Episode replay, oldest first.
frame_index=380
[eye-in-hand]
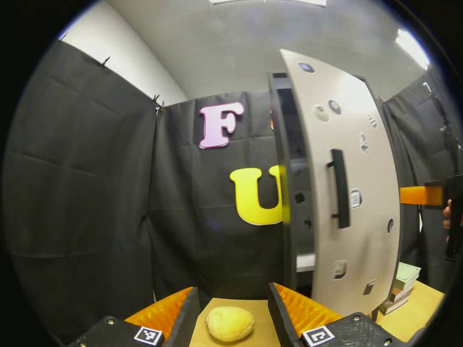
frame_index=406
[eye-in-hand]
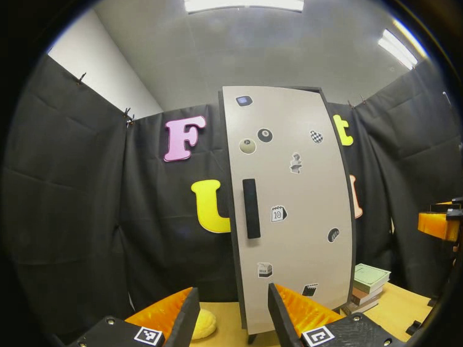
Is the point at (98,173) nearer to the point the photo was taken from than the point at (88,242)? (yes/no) no
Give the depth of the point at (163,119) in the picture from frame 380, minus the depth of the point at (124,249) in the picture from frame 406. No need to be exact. 10 inches
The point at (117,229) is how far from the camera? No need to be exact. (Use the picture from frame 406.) 40 inches
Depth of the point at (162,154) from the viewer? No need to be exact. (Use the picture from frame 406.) 45 inches
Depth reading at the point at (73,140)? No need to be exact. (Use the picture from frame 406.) 32 inches
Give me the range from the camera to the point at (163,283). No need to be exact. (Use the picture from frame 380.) 37 inches
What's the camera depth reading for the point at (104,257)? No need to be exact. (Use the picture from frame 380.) 28 inches
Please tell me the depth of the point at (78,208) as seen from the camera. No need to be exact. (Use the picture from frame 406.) 31 inches
